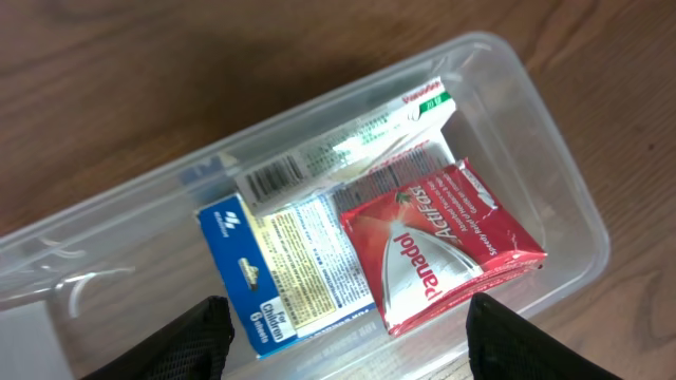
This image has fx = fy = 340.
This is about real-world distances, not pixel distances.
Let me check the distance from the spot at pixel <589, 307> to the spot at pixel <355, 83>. Roughly 24.8 centimeters
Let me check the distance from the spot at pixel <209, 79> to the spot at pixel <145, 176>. Roughly 8.5 centimeters
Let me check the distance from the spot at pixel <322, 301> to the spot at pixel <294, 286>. Roughly 2.0 centimeters
